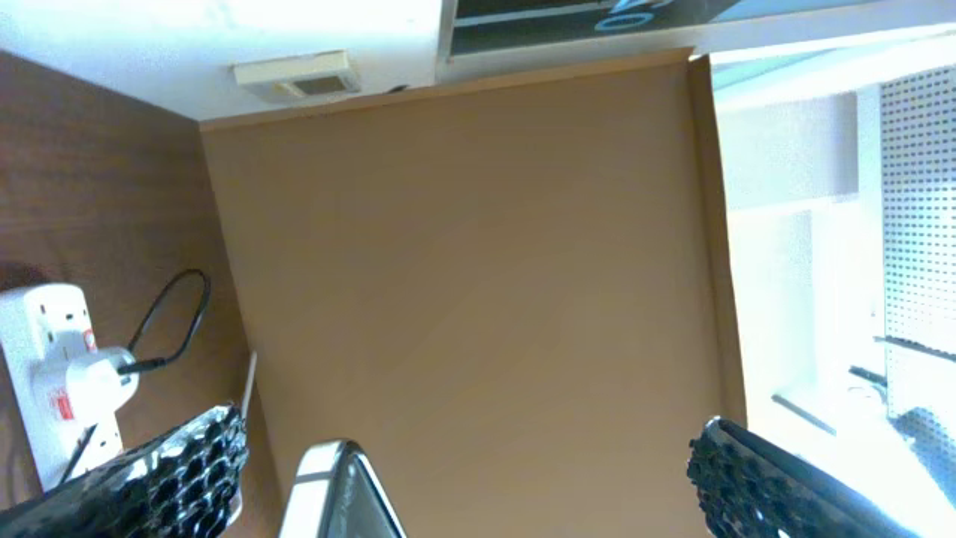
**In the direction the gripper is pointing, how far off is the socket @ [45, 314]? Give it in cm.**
~23.6cm.

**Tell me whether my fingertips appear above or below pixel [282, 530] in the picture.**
Above.

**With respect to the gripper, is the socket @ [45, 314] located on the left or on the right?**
Left.

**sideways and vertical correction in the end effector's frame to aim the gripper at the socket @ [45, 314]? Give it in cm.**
Left by 32.4cm; down by 11.6cm.

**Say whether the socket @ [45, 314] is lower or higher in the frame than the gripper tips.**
Higher.

